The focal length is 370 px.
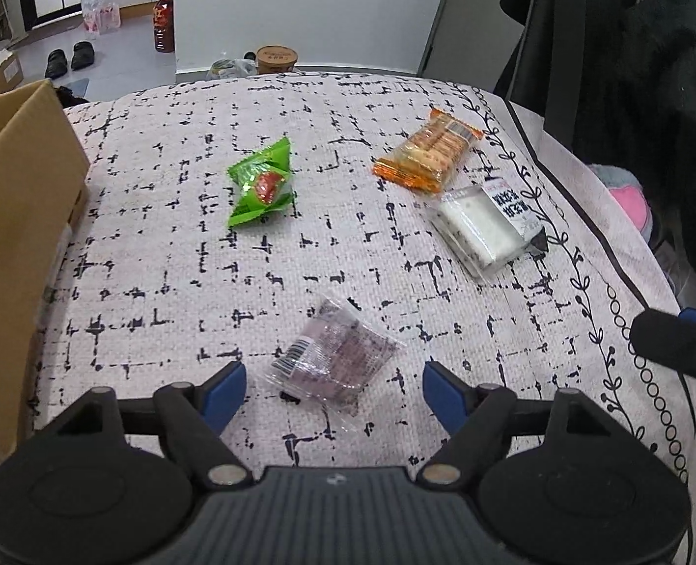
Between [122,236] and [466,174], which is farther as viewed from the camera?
[466,174]

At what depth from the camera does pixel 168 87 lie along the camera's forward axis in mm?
282

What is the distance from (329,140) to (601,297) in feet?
0.745

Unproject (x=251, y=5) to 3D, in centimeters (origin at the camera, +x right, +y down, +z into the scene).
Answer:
(-30.0, -88.9, 89.2)

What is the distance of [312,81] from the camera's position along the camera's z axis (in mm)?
309

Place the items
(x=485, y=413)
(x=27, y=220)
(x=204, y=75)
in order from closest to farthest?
(x=485, y=413) < (x=27, y=220) < (x=204, y=75)

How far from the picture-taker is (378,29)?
106.4 cm

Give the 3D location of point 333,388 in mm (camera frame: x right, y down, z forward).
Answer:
(-6, 48, 161)

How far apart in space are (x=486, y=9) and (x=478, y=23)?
59 mm

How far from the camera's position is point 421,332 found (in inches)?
7.53

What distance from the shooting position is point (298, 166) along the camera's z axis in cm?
24.6

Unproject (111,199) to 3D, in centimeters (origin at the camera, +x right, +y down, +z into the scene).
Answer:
(-16.1, -5.7, 20.8)

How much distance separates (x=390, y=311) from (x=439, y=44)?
1274 millimetres

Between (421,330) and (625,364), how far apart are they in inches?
5.95

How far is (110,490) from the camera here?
4.6 cm

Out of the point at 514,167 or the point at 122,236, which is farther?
the point at 514,167

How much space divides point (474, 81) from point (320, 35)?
0.540 m

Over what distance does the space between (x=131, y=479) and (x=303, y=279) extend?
0.153m

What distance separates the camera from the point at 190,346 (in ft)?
0.549

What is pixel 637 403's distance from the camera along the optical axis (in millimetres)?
172

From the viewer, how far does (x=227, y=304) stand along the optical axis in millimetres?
182

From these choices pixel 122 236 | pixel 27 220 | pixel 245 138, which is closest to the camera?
pixel 27 220

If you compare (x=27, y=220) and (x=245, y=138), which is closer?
(x=27, y=220)
